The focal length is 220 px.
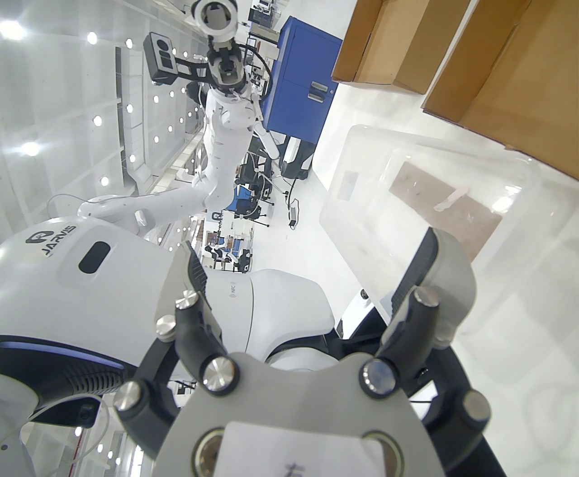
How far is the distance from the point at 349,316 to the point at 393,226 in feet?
2.472

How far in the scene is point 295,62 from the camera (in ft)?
4.049

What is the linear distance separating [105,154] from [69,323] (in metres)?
5.210

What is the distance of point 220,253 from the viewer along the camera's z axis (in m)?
4.122

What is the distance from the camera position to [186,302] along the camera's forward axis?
8.1 centimetres

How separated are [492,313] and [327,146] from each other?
1.917 ft

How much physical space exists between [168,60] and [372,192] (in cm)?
41.9

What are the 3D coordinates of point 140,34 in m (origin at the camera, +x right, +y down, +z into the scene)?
(-3.166, -3.827, 3.936)

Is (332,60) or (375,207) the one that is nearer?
(375,207)

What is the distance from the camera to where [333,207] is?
1.452 ft

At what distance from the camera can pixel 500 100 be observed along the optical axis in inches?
9.68

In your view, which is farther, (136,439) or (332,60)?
(332,60)

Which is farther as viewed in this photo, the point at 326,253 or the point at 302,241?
the point at 302,241

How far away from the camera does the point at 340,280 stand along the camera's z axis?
173.2 centimetres

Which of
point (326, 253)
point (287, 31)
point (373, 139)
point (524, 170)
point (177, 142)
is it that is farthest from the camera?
point (177, 142)

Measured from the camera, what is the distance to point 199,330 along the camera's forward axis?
0.240ft

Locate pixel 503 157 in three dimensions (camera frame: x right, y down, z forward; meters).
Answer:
(0.232, -0.078, 0.240)

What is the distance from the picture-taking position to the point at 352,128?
0.371 metres

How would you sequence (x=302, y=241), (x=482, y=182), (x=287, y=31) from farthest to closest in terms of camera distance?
1. (x=302, y=241)
2. (x=287, y=31)
3. (x=482, y=182)

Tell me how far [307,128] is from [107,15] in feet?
15.077

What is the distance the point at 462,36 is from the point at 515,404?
0.394 m

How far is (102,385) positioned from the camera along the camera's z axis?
0.283 m

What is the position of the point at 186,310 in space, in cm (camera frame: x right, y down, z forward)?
(-4.1, 3.1, 7.9)
